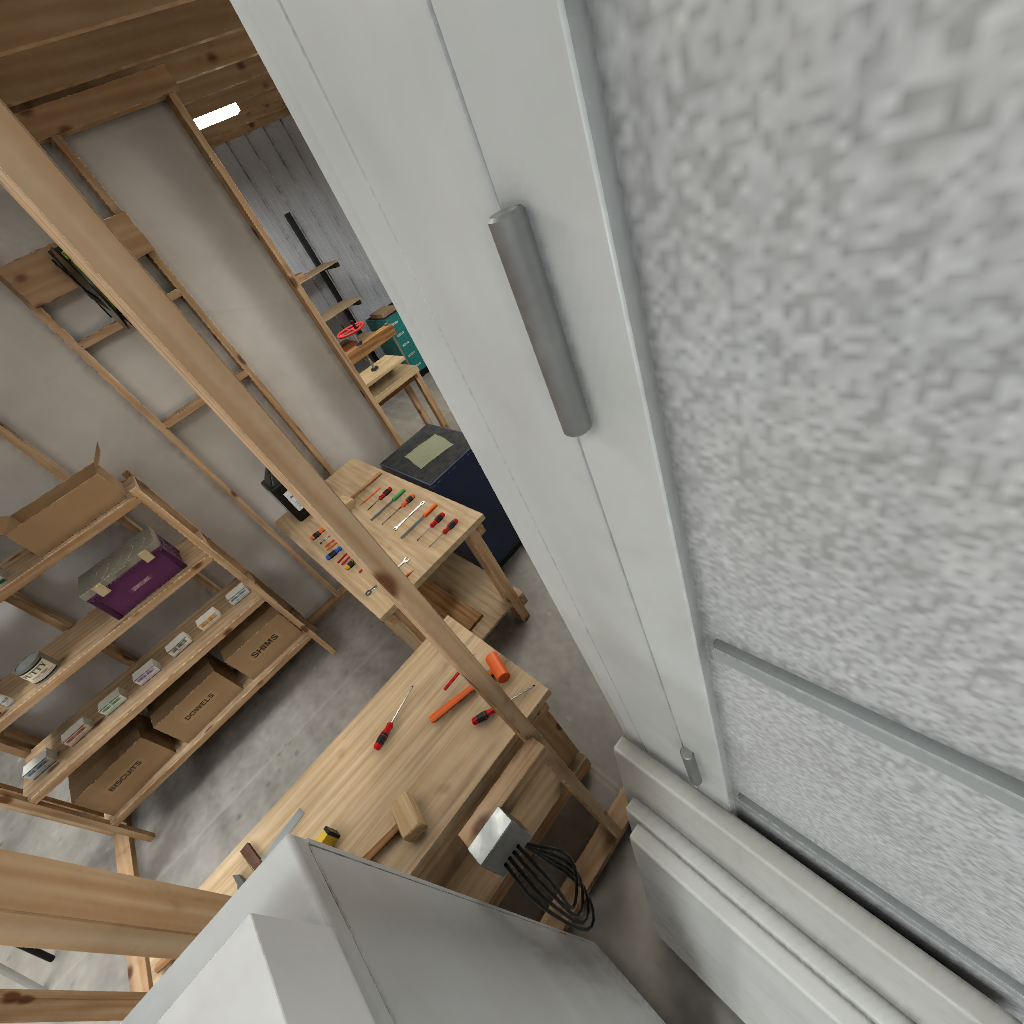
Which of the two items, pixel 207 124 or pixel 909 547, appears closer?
pixel 909 547

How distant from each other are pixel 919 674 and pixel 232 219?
3.480m

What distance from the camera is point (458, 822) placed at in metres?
1.456

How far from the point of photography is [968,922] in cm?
59.4

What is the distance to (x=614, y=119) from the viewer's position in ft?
0.715

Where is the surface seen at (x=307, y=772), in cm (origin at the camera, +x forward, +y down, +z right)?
(168.8, 96.7, -75.9)

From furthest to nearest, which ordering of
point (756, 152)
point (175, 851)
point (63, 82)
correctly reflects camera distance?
1. point (175, 851)
2. point (63, 82)
3. point (756, 152)

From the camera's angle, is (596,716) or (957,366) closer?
(957,366)

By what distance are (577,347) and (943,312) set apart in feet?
0.612

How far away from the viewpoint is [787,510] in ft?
1.033

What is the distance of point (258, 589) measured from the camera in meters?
2.759

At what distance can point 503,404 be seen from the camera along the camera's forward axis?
0.440m

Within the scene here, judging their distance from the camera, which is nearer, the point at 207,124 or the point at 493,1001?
the point at 493,1001

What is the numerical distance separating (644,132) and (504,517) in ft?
9.586

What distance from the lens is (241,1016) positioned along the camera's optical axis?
1.268 ft

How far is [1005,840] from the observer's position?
0.414 meters

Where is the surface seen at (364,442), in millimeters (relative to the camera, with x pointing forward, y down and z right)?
(3532, -540, -1146)

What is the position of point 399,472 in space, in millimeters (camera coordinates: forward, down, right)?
(2874, -250, -711)

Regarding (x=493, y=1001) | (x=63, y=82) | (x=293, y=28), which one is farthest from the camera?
(x=63, y=82)

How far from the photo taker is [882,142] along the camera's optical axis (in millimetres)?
166

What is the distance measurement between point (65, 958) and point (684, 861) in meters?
3.465

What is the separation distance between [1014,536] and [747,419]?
0.456ft

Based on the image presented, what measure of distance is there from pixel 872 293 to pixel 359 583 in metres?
2.316
